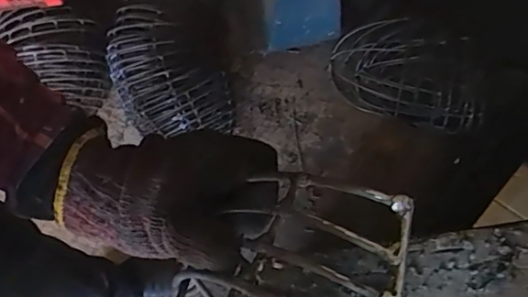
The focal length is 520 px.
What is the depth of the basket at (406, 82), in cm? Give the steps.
Edges: (328, 65), (481, 96)
Physical span ≈ 34.8 cm
Span in the image = √((481 − 328)² + (96 − 65)²) = 156 px
Distance from the camera = focal length × physical span ÷ span in the image = 520 × 34.8 ÷ 156 = 116.0 cm
